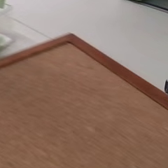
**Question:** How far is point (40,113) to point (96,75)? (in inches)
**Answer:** 3.5 in

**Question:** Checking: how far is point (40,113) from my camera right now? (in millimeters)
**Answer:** 276 mm

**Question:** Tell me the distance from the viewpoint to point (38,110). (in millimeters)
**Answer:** 280 mm

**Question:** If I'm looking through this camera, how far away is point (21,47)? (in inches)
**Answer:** 15.4 in

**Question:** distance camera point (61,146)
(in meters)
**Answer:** 0.247 m

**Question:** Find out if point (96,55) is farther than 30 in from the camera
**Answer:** no

